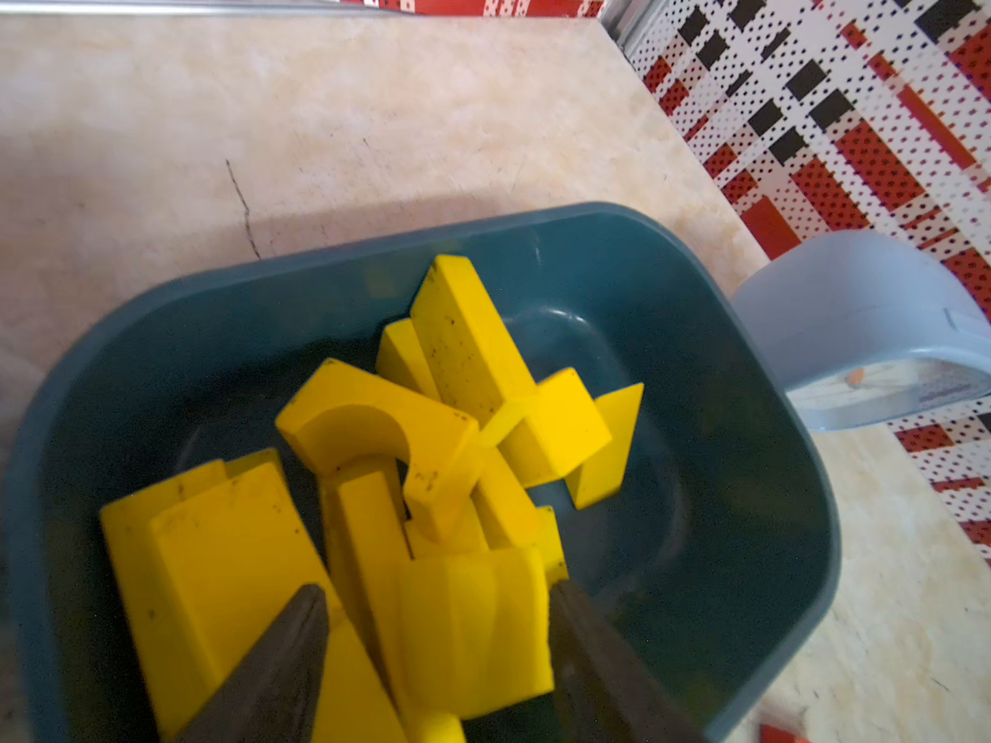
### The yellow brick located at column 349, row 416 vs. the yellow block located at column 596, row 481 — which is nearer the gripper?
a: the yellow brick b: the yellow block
a

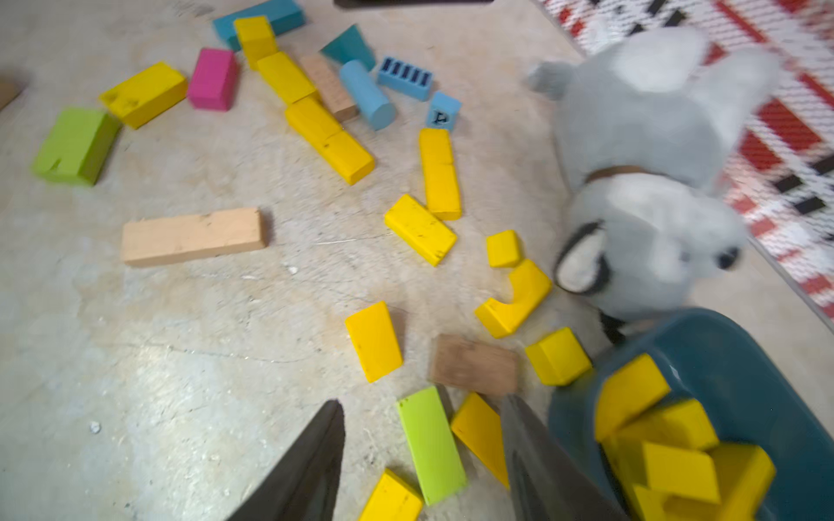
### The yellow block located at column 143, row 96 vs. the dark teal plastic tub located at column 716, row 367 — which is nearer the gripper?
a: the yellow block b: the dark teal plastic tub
b

